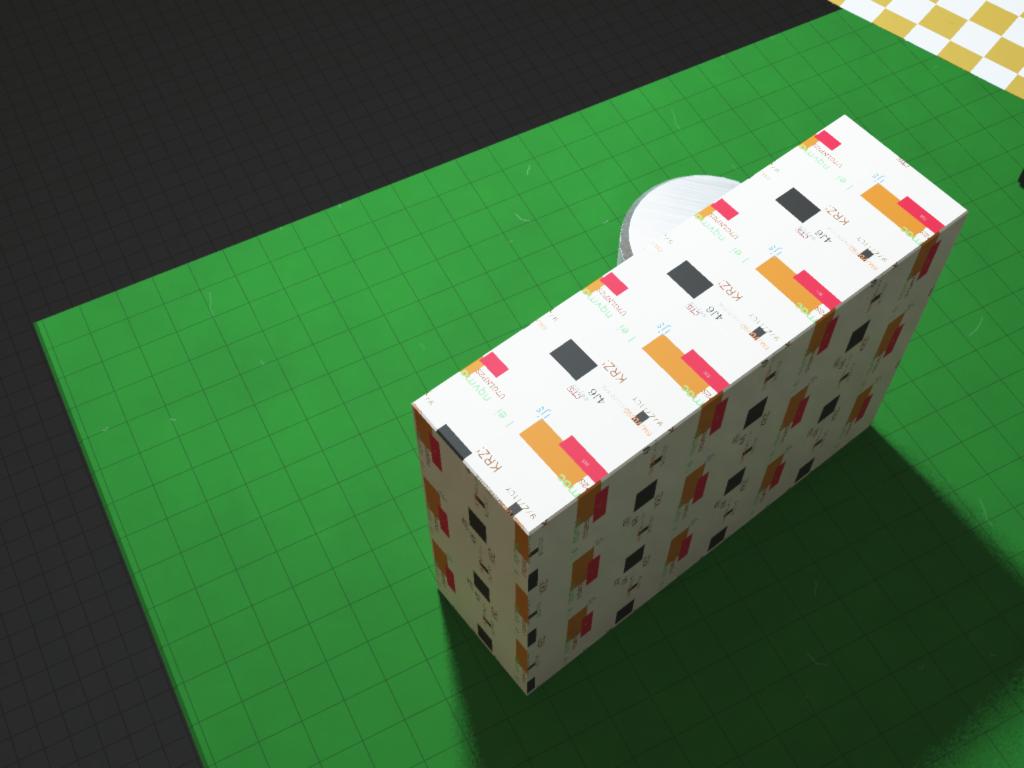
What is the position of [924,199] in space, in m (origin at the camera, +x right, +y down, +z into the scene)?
(0.154, -0.069, 0.478)

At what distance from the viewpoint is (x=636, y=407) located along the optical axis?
432 mm

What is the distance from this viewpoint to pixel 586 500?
16.54 inches

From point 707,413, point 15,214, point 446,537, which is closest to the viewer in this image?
point 707,413

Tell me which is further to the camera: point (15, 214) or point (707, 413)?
point (15, 214)

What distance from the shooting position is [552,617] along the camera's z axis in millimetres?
486

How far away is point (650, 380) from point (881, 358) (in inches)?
5.83

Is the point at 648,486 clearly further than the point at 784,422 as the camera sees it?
No

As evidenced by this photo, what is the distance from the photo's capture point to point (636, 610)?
1.842 ft

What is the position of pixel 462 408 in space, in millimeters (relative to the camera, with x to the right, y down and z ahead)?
(-17, 8, 432)

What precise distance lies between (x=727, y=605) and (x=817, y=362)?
13.3 centimetres

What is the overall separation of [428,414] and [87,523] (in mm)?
1229

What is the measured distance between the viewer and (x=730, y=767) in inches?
20.67

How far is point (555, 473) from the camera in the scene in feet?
1.373

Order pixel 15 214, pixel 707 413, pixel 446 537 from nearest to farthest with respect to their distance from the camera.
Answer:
pixel 707 413
pixel 446 537
pixel 15 214

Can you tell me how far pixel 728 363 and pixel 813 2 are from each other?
173.5 centimetres

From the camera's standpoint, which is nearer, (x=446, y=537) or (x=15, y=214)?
(x=446, y=537)

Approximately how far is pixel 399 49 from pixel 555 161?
134.7 cm

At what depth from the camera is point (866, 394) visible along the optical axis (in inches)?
22.19

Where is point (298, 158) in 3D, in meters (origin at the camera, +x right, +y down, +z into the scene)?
(-0.308, -0.326, 1.856)

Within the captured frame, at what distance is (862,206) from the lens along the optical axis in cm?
47.7

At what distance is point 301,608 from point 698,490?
18.6cm

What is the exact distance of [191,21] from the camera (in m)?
2.007
